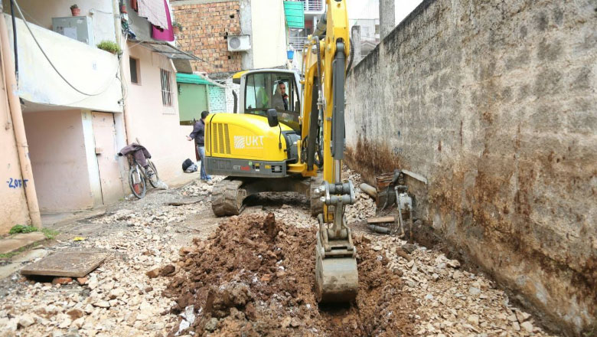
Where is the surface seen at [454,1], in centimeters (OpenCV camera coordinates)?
(165, -177, 394)

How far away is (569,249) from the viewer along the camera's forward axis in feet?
8.16

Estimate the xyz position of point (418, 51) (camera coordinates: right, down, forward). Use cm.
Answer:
(160, -156, 497)

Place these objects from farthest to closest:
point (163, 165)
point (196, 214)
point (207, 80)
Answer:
1. point (207, 80)
2. point (163, 165)
3. point (196, 214)

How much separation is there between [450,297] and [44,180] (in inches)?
310

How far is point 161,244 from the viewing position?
5.01 meters

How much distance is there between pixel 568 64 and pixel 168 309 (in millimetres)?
3628

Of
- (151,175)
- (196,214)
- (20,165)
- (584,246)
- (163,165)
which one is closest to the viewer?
(584,246)

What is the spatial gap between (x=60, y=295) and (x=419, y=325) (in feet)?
10.6

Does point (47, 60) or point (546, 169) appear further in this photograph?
point (47, 60)

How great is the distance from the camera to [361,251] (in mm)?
4246

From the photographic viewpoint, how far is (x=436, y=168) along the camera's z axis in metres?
4.45

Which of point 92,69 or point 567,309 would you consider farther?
point 92,69

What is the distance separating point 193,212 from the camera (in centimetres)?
691

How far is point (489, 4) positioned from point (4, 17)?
20.5 ft

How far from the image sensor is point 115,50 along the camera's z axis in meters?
8.45

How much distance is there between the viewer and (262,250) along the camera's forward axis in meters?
4.18

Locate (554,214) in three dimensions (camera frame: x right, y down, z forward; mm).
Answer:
(1801, 326, 2617)

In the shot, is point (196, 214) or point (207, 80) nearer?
point (196, 214)

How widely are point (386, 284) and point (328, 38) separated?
98.2 inches

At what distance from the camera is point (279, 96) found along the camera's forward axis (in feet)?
21.8

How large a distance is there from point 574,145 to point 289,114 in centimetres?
472

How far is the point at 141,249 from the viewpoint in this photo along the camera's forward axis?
15.8ft
